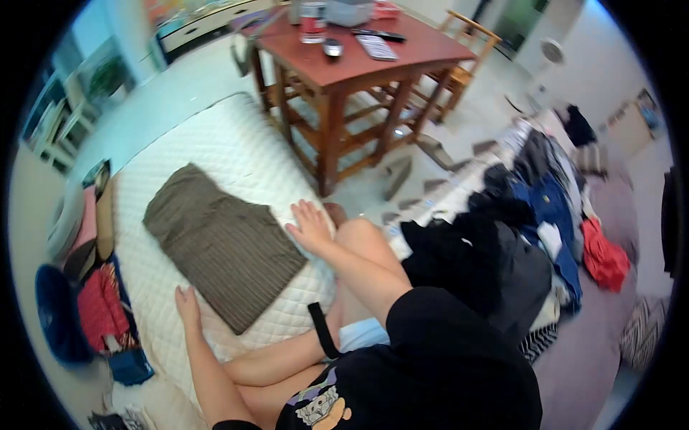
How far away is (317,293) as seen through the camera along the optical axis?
52.0cm

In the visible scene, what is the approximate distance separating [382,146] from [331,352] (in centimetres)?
84.7

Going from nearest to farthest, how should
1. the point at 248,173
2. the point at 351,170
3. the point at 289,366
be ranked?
the point at 289,366
the point at 248,173
the point at 351,170

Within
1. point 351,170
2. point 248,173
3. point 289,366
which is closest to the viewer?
point 289,366

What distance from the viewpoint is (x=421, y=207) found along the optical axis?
64.1 centimetres

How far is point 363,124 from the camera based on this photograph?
119.1 centimetres

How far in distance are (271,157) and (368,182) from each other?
557 millimetres

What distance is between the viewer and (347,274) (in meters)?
0.452

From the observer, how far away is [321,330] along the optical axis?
501 mm

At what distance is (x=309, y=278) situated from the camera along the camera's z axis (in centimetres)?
52.0

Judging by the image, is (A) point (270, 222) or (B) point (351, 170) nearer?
(A) point (270, 222)

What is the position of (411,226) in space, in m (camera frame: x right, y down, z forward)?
(0.190, 0.013, 0.595)

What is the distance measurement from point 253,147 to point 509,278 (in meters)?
0.799

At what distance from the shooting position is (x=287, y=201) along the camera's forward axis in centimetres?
57.2

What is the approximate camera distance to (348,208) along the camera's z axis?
41.82 inches

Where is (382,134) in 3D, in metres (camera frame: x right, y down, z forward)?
(0.167, -0.374, 0.883)

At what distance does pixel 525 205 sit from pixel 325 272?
2.245 ft

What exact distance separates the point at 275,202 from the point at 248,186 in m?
0.092

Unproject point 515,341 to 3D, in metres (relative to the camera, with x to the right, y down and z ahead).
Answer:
(0.452, 0.315, 0.381)

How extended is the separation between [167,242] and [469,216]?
2.780 feet

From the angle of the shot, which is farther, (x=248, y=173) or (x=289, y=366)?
(x=248, y=173)

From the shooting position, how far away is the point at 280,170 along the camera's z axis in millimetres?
597

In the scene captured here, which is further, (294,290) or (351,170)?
(351,170)
